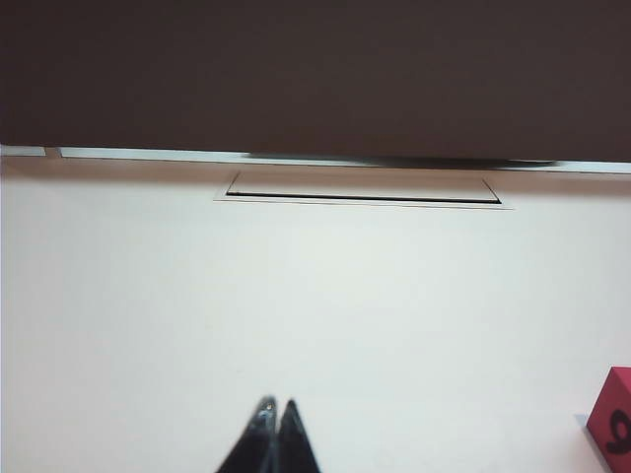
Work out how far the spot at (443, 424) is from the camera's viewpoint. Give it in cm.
29.3 centimeters.
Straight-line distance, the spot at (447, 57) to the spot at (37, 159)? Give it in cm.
68.2 centimeters.
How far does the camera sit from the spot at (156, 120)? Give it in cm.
71.7 centimeters.
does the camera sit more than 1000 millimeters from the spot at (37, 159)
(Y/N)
N.
